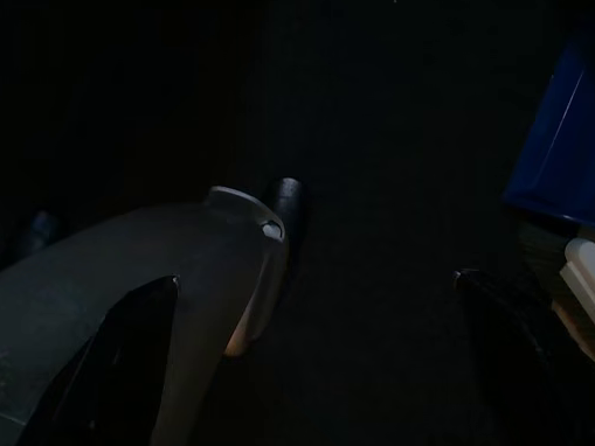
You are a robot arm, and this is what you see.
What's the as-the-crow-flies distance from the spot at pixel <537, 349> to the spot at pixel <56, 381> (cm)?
7.9 centimetres.
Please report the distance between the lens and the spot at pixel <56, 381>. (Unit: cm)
7.4 centimetres.
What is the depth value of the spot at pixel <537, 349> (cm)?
7.9 centimetres.
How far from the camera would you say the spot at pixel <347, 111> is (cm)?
57.2 centimetres.
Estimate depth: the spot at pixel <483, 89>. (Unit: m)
0.570 metres.
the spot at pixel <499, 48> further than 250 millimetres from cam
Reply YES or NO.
YES.
